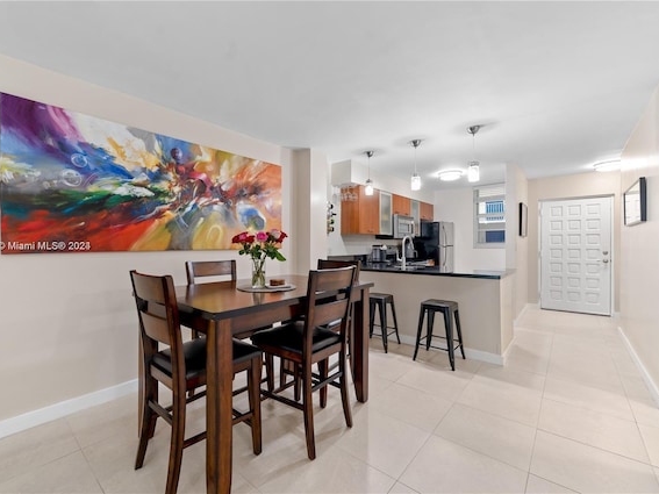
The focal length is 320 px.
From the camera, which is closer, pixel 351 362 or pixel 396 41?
pixel 396 41

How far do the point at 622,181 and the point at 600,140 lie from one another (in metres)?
0.73

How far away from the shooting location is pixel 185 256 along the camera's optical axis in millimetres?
2815

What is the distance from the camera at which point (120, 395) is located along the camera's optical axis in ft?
7.79

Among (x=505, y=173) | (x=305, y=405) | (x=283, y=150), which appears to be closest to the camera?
(x=305, y=405)

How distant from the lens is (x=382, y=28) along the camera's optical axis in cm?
174

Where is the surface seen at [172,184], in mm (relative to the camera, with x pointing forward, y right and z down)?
(2649, -1344, -535)

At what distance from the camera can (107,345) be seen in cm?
231

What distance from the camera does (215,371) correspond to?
141 cm

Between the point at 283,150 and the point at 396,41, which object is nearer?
the point at 396,41

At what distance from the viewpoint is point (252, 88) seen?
238 centimetres

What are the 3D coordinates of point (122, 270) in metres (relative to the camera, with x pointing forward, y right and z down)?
(2.38, -1.61, 0.18)

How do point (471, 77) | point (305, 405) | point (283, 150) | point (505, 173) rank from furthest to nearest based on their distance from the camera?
point (505, 173), point (283, 150), point (471, 77), point (305, 405)

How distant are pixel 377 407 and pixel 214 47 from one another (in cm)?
261

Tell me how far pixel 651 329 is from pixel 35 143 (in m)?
4.74

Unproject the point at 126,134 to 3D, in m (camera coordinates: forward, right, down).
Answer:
(2.37, -1.57, -0.87)

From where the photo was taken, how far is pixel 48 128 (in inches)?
78.6

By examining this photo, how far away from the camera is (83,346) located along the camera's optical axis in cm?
219

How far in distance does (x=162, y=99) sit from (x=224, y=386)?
2281 millimetres

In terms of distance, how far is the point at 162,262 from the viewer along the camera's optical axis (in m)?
2.64

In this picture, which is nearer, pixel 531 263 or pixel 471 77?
pixel 471 77

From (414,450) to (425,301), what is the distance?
1710 millimetres

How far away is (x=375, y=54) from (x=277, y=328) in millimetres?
1837
